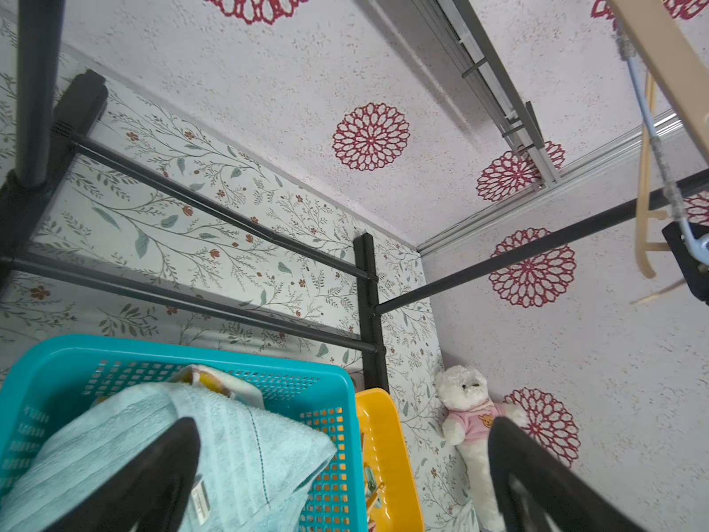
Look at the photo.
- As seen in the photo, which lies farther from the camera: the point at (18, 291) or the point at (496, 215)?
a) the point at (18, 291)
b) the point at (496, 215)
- b) the point at (496, 215)
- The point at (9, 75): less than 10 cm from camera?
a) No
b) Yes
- a) No
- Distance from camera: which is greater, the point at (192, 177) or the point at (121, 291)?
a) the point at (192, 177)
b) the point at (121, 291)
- a) the point at (192, 177)
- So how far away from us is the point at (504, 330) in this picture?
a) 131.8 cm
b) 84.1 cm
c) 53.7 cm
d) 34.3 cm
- b) 84.1 cm
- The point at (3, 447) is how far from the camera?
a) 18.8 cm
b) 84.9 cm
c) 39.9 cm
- a) 18.8 cm
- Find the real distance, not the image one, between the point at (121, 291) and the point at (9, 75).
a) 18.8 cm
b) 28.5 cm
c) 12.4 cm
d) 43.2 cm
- b) 28.5 cm
